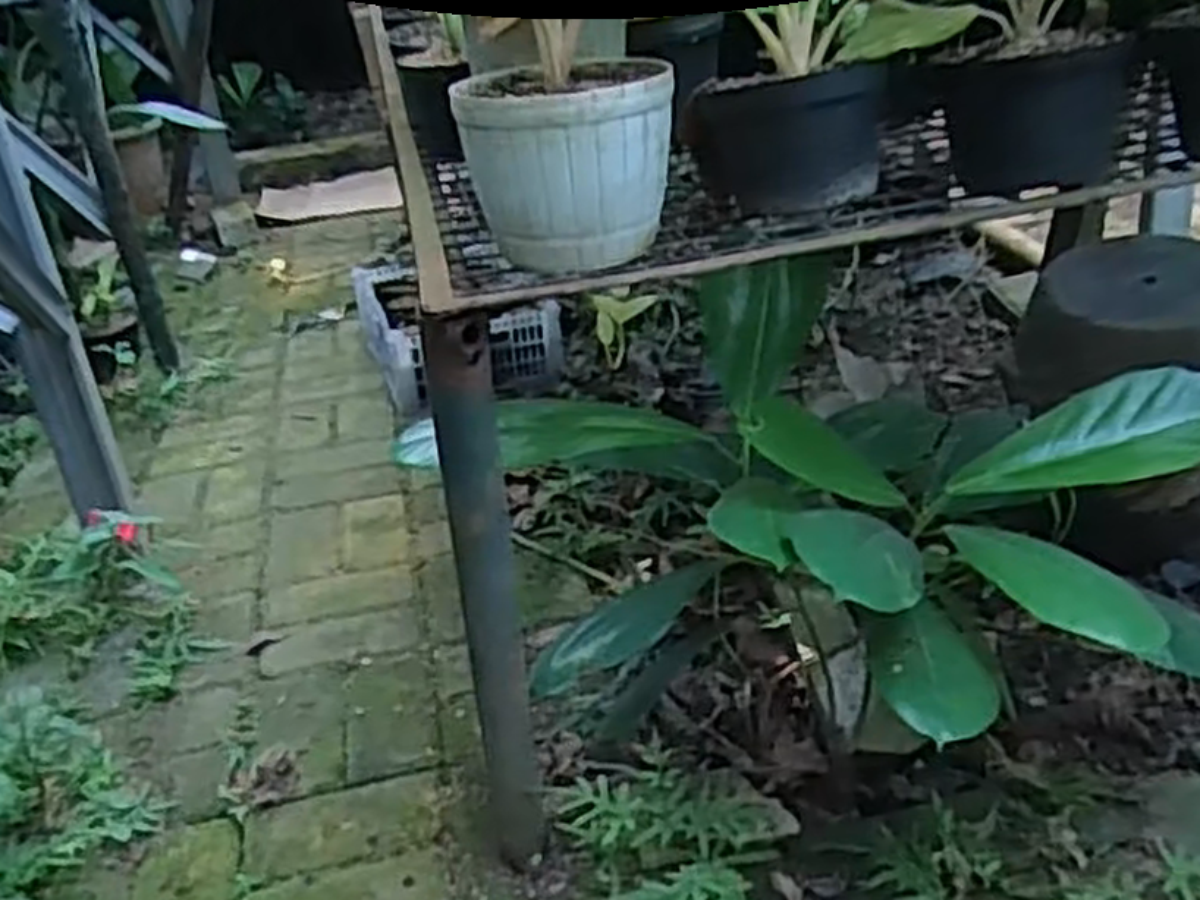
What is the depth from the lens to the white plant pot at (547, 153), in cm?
84.0
